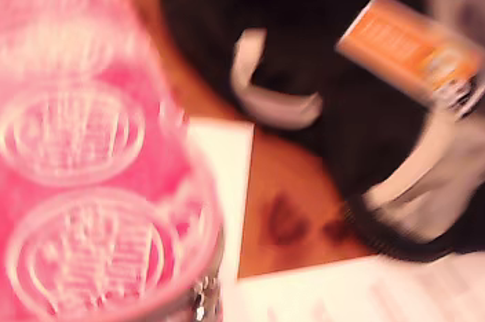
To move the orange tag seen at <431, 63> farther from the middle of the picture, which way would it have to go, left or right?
right

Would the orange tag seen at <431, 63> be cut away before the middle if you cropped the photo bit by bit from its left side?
no

